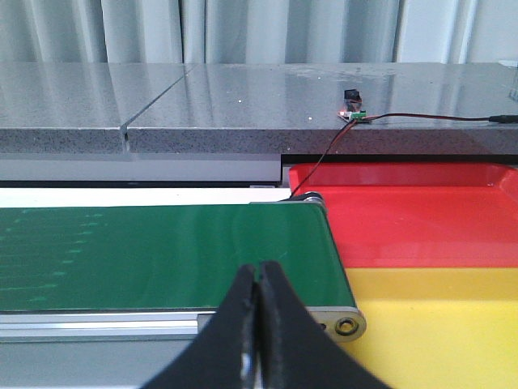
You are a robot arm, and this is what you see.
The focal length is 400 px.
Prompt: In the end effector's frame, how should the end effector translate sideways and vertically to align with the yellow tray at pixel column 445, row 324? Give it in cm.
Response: 15.8 centimeters right, then 16.1 centimeters down

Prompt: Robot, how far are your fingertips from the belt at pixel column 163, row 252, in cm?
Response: 23.2 centimeters

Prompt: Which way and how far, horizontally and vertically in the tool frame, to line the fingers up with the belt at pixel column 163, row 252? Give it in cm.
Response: 8.2 centimeters left, then 9.8 centimeters down

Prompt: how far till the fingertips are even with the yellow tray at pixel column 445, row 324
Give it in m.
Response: 0.184 meters

